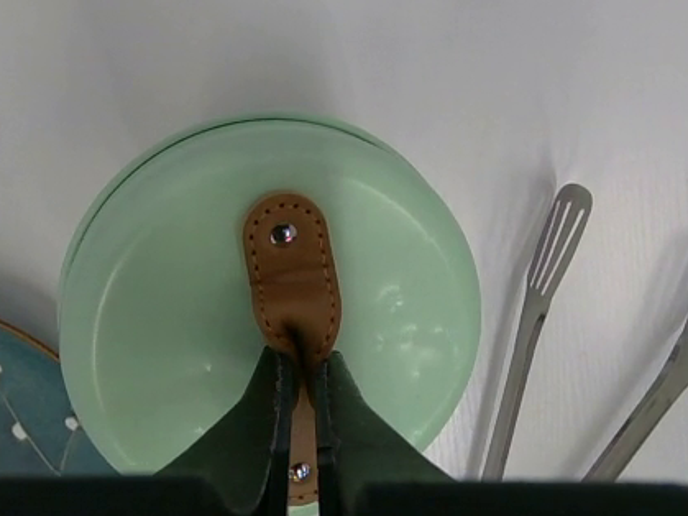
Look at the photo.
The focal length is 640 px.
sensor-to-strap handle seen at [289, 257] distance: 140 mm.
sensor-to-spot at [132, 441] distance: 153 mm.
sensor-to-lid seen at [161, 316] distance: 147 mm.
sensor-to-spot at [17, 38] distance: 290 mm.
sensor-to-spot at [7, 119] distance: 296 mm.
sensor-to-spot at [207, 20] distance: 295 mm.
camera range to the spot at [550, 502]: 34 mm.
